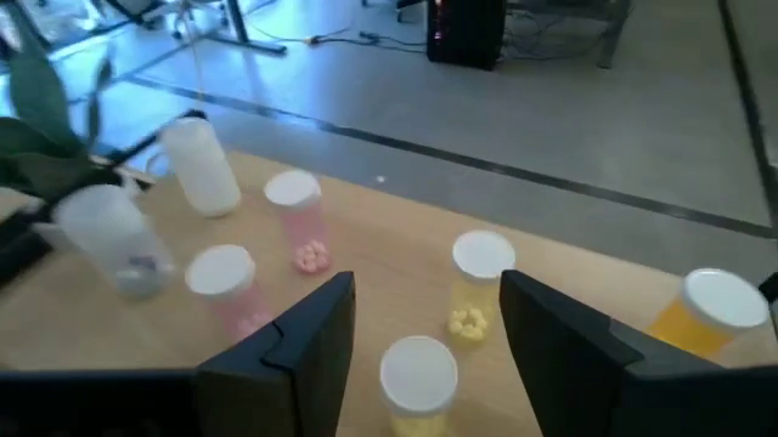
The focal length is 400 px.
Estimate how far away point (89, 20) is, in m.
3.10
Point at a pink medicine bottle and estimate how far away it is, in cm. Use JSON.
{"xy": [293, 189], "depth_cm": 19.8}
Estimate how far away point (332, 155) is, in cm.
198.8
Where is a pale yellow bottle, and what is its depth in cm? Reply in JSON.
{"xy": [481, 253], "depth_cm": 16.5}
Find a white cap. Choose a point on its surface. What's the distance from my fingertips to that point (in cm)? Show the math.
Where the fingertips would meet: at (434, 286), depth ≈ 10.9 cm
White cap: at (419, 378), depth ≈ 12.9 cm
Ahead = object depth − fingertip depth = 12.9 − 10.9 = 2.0 cm
Right of the fingertips ≈ -0.3 cm
Down from the fingertips ≈ 3.4 cm
Distance = √(ahead² + right² + down²) = √(2.0² + (-0.3)² + 3.4²) = 4.0 cm
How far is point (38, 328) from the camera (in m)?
0.21
